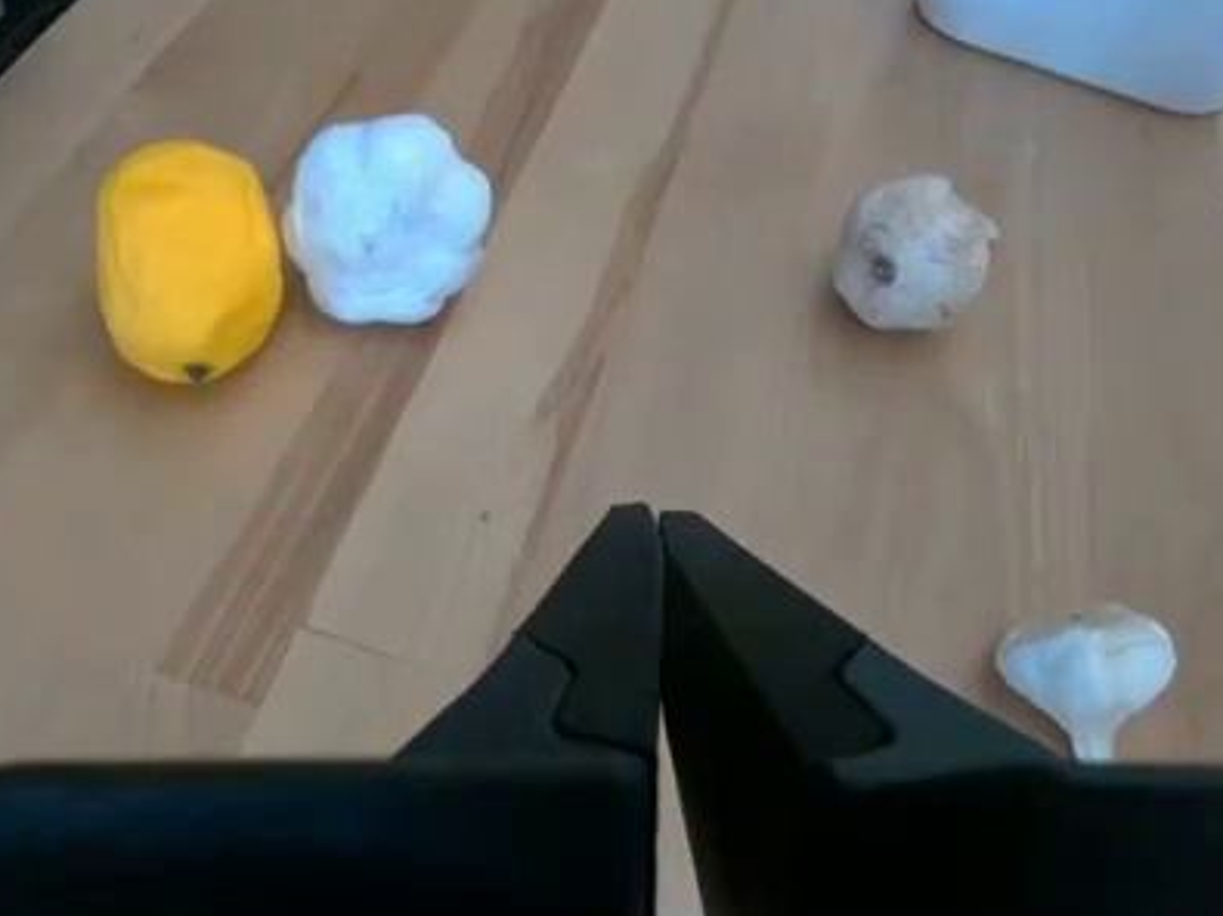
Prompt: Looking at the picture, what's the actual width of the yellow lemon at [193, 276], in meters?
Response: ~0.044 meters

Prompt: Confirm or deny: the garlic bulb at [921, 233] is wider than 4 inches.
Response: no

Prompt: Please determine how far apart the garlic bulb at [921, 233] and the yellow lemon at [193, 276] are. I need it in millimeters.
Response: ~193 millimeters

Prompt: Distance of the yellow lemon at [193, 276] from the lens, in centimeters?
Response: ~25.1 centimeters

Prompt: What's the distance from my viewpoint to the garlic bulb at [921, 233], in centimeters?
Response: ~27.7 centimeters

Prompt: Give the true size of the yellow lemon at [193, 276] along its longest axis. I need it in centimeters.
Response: ~6.3 centimeters

